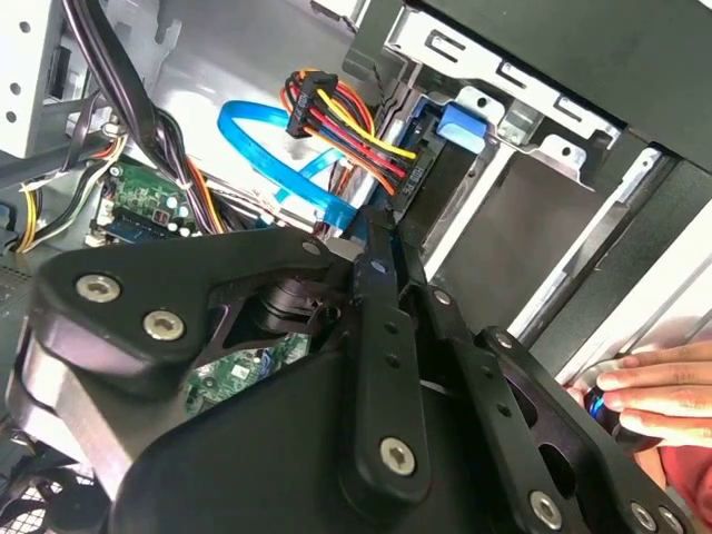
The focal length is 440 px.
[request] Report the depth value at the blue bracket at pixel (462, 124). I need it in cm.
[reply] Roughly 15.5 centimetres
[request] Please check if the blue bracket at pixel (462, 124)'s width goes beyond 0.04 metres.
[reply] No
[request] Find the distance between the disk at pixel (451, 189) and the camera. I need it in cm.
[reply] Roughly 16.8 centimetres
